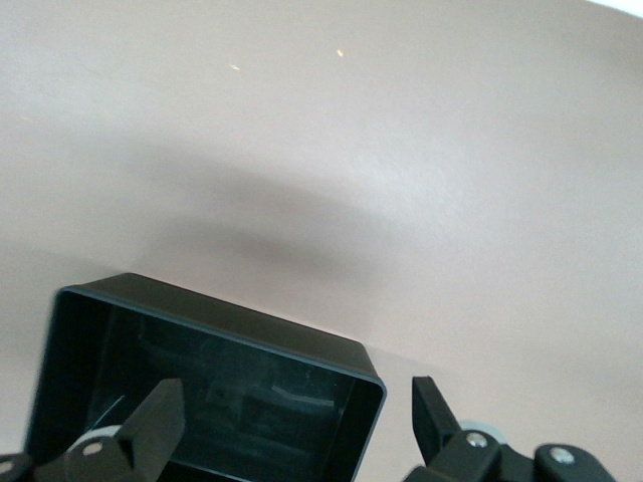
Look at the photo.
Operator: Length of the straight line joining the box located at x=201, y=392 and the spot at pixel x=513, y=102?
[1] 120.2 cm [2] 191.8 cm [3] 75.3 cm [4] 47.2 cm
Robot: [4]
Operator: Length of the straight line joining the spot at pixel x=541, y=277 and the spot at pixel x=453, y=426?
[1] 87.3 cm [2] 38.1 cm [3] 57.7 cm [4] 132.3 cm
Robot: [2]
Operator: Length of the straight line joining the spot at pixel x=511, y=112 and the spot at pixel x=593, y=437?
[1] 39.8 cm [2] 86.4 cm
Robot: [1]
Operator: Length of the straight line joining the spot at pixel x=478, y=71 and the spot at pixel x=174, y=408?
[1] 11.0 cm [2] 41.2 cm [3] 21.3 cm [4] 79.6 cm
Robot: [2]
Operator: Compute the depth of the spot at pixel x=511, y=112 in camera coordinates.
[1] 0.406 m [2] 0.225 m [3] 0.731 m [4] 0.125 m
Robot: [1]
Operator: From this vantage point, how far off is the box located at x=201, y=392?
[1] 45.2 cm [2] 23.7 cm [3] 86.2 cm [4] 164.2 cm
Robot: [1]
